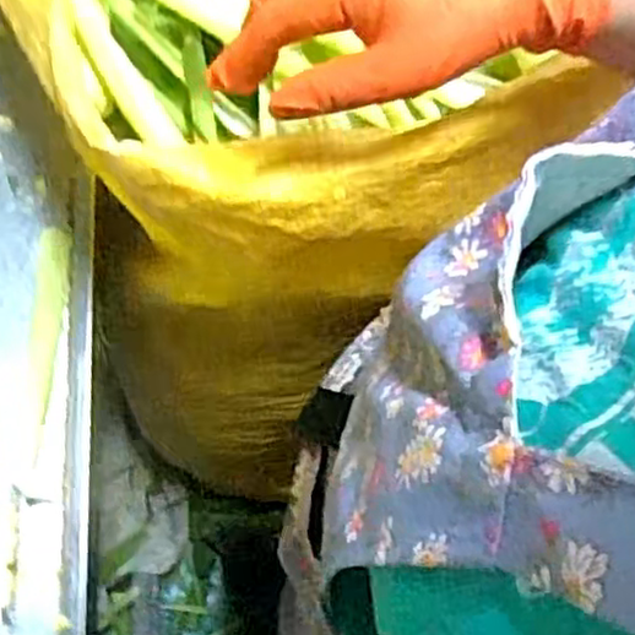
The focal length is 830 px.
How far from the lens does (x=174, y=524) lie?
1.220 meters

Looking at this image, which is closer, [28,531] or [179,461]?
[28,531]

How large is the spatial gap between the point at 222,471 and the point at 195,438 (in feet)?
0.225

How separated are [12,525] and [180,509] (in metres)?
0.722

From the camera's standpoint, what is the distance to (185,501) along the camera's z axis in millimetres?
1243

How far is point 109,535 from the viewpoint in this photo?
3.742ft

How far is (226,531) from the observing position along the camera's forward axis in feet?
4.381

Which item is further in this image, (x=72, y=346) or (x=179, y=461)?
(x=179, y=461)

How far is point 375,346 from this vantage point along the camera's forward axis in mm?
544

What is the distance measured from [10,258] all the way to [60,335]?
0.078 m

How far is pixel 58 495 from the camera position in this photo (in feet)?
1.815

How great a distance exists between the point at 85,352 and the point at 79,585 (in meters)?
0.174

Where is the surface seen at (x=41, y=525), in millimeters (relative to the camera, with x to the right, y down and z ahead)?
(-190, 143, 541)

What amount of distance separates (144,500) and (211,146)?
0.669 m

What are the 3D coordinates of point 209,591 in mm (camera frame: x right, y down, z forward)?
(-176, 446, 1296)

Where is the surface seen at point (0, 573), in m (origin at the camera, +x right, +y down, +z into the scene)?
(-0.210, 0.169, 0.515)

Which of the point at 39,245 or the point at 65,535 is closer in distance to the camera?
the point at 65,535

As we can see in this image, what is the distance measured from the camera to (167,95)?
66.3 centimetres

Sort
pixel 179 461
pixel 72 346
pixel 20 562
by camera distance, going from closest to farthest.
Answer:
pixel 20 562, pixel 72 346, pixel 179 461

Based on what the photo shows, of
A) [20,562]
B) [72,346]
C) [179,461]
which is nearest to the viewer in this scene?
[20,562]

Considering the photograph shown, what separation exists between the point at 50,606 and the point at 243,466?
77.3cm

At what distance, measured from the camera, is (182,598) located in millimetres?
1276

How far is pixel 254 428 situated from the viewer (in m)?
1.304
